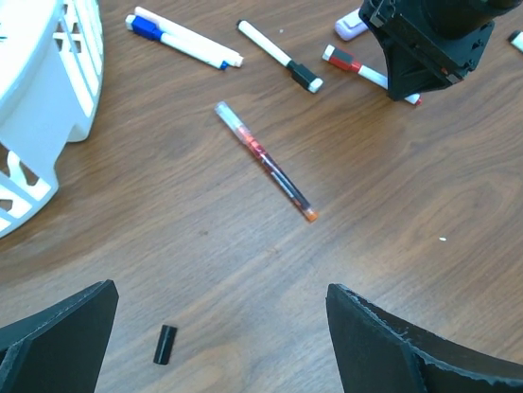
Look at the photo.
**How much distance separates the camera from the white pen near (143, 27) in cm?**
36.6

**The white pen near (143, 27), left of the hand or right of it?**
left

